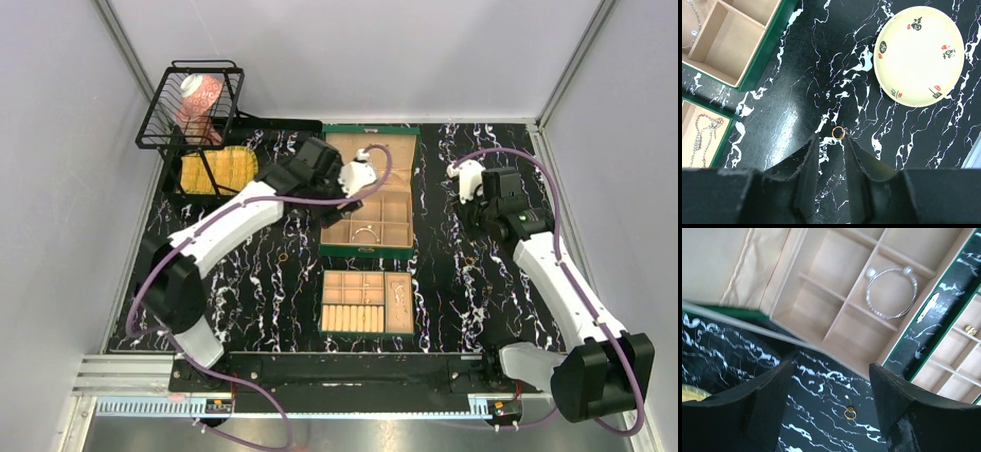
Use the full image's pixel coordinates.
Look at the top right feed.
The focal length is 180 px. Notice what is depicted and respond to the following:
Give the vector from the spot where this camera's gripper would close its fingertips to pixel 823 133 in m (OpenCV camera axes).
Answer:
(-0.014, 0.012, 0.147)

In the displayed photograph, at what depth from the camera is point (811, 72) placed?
10.99 inches

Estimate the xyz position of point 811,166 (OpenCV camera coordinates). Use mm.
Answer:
(-11, 27, 93)

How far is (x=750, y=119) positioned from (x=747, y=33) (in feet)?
0.402

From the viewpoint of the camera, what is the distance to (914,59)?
0.295 m

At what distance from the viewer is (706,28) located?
0.222 metres

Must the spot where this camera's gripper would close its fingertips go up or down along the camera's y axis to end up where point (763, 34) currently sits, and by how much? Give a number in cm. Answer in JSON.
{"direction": "up", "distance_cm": 10.9}

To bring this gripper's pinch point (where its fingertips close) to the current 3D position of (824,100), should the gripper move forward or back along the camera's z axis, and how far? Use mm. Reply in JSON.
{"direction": "forward", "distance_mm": 139}

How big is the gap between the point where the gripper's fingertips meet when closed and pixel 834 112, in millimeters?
146

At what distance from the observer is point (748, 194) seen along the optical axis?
0.033m

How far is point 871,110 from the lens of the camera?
0.302m

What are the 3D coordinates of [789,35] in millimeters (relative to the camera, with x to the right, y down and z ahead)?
(-63, -115, 267)

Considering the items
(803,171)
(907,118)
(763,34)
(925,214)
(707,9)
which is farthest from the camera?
(907,118)

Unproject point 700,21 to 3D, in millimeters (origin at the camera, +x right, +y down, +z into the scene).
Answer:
(-178, -123, 242)

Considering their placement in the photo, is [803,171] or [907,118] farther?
[907,118]

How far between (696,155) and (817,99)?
0.199 m

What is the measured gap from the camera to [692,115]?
0.854 ft

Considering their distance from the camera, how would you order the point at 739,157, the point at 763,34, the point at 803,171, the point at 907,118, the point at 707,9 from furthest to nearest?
the point at 907,118
the point at 739,157
the point at 707,9
the point at 763,34
the point at 803,171

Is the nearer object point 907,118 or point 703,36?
point 703,36

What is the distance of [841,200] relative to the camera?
31.9 centimetres

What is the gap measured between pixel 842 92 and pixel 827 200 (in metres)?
0.186

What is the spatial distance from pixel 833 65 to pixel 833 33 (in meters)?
0.046

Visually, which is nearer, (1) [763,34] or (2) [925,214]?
(2) [925,214]

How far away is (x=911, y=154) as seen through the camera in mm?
325

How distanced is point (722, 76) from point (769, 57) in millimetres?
69

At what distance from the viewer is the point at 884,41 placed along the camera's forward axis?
27.8 centimetres

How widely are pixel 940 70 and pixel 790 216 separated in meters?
0.327
